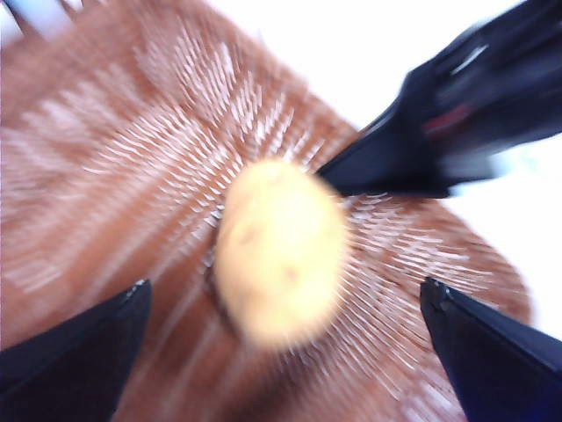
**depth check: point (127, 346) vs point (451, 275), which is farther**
Point (451, 275)

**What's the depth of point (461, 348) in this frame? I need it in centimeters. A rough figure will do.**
9 cm

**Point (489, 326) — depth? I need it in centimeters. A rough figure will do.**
8 cm

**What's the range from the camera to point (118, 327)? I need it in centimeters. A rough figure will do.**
9 cm

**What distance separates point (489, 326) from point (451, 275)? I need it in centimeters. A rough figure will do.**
17 cm

